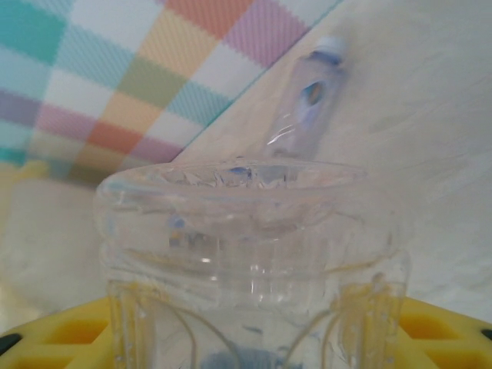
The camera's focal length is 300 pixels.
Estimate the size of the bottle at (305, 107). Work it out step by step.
Actual size ≈ 13.2 cm
Endpoints: (287, 156), (333, 37)
Apparent size = √((333 - 287)² + (156 - 37)²) = 128 px
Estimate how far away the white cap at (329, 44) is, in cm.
32.0
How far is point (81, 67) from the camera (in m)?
0.44
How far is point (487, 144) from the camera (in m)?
0.22
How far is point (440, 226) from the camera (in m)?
0.23
